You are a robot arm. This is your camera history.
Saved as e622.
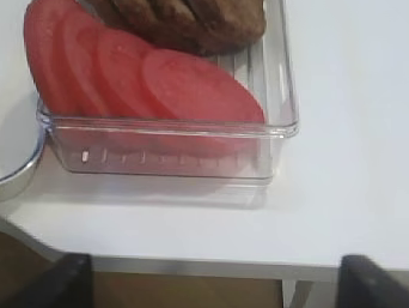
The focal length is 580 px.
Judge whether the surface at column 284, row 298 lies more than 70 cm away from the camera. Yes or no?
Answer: Yes.
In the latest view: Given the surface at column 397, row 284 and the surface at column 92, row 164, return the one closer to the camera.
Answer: The surface at column 397, row 284.
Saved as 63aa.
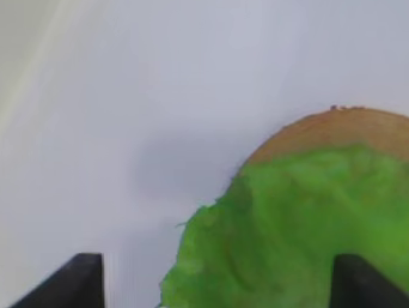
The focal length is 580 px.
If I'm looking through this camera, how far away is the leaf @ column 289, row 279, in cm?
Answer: 16.9 cm.
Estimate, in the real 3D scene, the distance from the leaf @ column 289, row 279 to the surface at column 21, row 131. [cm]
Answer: 15.9 cm.
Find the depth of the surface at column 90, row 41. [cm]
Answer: 25.5 cm.
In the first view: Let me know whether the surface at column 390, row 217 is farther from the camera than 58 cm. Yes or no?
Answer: No.
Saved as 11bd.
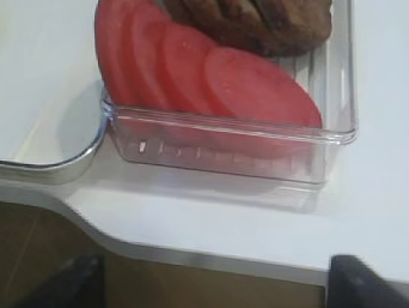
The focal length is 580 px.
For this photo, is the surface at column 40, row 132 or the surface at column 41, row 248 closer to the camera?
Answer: The surface at column 40, row 132.
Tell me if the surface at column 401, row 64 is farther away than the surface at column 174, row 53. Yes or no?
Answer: Yes.
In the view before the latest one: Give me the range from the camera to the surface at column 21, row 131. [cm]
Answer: 27.3 cm.
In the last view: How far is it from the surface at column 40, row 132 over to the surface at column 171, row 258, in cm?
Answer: 11.0 cm.
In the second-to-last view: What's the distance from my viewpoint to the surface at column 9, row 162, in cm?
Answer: 27.6 cm.
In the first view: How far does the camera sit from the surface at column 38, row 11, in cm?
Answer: 30.1 cm.
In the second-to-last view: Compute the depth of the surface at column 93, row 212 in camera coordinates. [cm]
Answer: 24.3 cm.
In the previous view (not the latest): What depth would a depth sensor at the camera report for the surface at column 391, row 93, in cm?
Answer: 18.0 cm.
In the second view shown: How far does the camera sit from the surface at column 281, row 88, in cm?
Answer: 20.1 cm.
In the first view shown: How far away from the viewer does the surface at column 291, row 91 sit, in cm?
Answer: 32.2 cm.
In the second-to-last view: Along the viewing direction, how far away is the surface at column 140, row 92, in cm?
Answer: 23.6 cm.
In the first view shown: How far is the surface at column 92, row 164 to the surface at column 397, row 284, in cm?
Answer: 24.1 cm.
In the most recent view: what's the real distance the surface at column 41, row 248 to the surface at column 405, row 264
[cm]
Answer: 93.8 cm.
